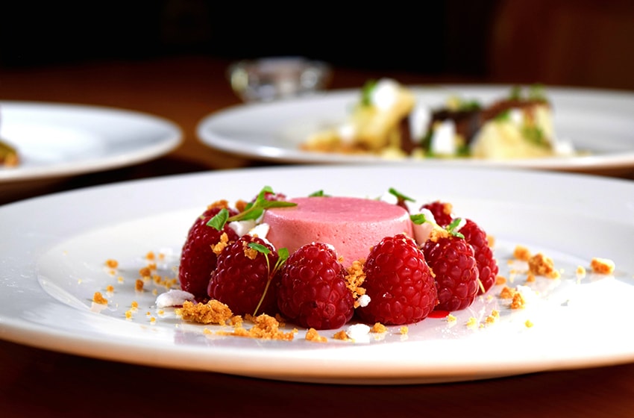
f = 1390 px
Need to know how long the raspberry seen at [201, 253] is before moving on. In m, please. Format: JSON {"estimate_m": 0.024}
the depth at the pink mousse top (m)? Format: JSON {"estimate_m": 0.377}
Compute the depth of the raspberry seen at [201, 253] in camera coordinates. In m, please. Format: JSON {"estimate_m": 0.371}
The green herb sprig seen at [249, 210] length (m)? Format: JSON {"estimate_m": 0.025}
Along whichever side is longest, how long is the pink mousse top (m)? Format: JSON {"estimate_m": 0.040}
